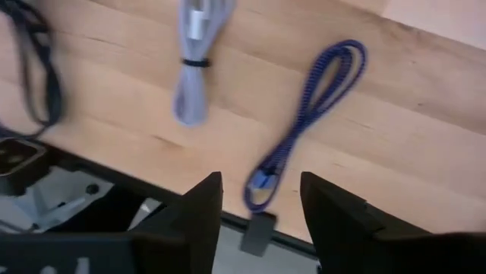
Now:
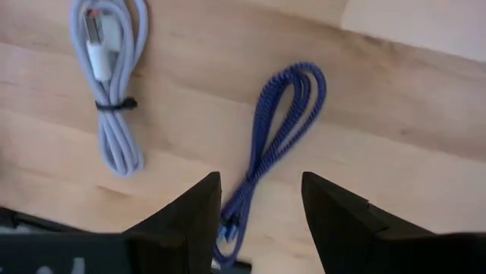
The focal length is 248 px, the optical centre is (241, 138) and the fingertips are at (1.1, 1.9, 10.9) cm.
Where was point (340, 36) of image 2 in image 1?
[379, 22]
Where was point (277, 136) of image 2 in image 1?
[319, 100]
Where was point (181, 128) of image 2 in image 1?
[241, 88]
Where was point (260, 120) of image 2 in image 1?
[308, 85]
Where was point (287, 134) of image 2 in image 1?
[327, 99]
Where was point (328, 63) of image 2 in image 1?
[367, 43]
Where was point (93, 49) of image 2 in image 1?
[196, 13]
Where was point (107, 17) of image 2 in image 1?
out of view
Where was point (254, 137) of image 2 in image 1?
[301, 99]
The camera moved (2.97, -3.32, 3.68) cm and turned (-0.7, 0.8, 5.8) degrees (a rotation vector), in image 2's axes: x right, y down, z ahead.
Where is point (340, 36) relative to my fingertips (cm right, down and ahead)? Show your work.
In image 1: (379, 22)
Lens distortion: small
Without the rotation = (379, 22) rotated by (0.7, -0.8, -5.8) degrees = (363, 6)
Shift in y = 6 − 36 = -30 px
Pixels from centre = 6 − 138 = -132 px
Depth = (focal length × move down − pixels from centre × move ahead) ÷ shift = (248 × (-3.32) − (-132) × 3.68) ÷ (-30) = (-823.36 − (-485.76)) ÷ (-30) = -337.6 ÷ (-30) = 11.3 cm
Right of the camera = (x − centre x) × depth ÷ focal length = (340 − 241) × 11.3 ÷ 248 = 4.5 cm
Down from the camera = (y − centre y) × depth ÷ focal length = (36 − 138) × 11.3 ÷ 248 = -4.6 cm
From the fingertips = (right, down, depth) − fingertips = (4.5, -4.6, 11.3) − (1.1, 1.9, 10.9) = (3.4, -6.5, 0.4) cm
Between the fingers? no
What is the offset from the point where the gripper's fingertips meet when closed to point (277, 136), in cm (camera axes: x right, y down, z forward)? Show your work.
In image 1: (319, 100)
Lens distortion: small
Without the rotation = (319, 100) rotated by (0.7, -0.8, -5.8) degrees = (311, 90)
Shift in y = 90 − 136 = -46 px
Pixels from centre = 90 − 138 = -48 px
Depth = (focal length × move down − pixels from centre × move ahead) ÷ shift = (248 × (-3.32) − (-48) × 3.68) ÷ (-46) = (-823.36 − (-176.64)) ÷ (-46) = -646.72 ÷ (-46) = 14.1 cm
Right of the camera = (x − centre x) × depth ÷ focal length = (277 − 241) × 14.1 ÷ 248 = 2.0 cm
Down from the camera = (y − centre y) × depth ÷ focal length = (136 − 138) × 14.1 ÷ 248 = -0.1 cm
From the fingertips = (right, down, depth) − fingertips = (2.0, -0.1, 14.1) − (1.1, 1.9, 10.9) = (0.9, -2.0, 3.2) cm
Between the fingers? no
